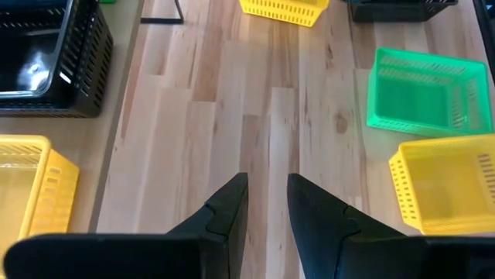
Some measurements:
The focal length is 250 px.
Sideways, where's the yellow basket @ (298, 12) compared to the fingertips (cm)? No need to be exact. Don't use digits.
right seven centimetres
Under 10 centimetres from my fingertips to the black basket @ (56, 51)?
no
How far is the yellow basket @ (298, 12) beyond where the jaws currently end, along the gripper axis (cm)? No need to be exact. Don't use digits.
thirty-seven centimetres
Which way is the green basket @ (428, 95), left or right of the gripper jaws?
right
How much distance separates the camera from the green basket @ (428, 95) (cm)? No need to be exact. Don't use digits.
forty centimetres
